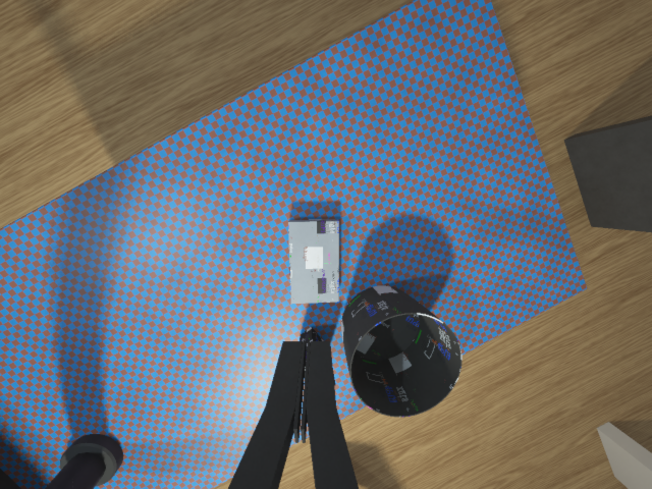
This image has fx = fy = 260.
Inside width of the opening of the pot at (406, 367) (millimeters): 149
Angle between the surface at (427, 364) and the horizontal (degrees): 87
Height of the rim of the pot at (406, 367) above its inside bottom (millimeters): 117
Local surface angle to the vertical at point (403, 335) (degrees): 90
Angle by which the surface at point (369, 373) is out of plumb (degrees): 3
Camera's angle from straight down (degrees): 11
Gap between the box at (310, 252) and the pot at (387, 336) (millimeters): 24
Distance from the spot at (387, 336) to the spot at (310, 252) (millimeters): 213
